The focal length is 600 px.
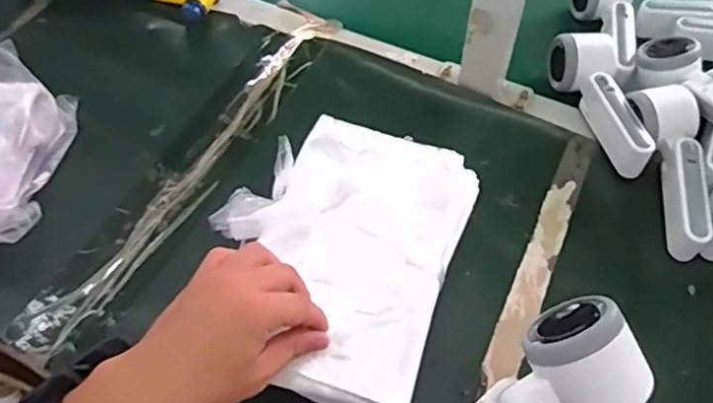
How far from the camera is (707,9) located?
0.633 meters

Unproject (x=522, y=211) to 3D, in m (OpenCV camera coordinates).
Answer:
(0.150, 0.009, 0.534)

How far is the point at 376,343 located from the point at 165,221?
22.7 centimetres

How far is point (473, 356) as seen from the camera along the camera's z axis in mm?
459

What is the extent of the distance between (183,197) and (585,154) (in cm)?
37.6

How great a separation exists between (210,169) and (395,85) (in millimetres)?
198

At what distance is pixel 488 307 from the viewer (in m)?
0.480

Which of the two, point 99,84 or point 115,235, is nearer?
point 115,235

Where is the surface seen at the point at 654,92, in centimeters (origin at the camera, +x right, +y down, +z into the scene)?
(27.7, -10.1, 54.1)

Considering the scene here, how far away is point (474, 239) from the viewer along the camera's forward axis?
513 mm

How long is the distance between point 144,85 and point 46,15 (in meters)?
0.175

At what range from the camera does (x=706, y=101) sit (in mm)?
526

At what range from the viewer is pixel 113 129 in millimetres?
594

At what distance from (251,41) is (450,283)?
0.353 meters

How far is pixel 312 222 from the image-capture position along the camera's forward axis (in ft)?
1.498

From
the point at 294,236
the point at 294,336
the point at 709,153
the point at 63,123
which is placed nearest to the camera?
the point at 294,336

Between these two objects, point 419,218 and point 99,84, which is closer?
point 419,218

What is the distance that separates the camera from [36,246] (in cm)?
52.0

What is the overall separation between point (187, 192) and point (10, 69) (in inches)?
7.65

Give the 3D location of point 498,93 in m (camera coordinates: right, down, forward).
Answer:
(0.145, -0.110, 0.602)

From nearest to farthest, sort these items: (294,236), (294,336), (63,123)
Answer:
(294,336), (294,236), (63,123)

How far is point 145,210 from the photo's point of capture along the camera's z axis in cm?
53.8

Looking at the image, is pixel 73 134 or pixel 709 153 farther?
pixel 73 134
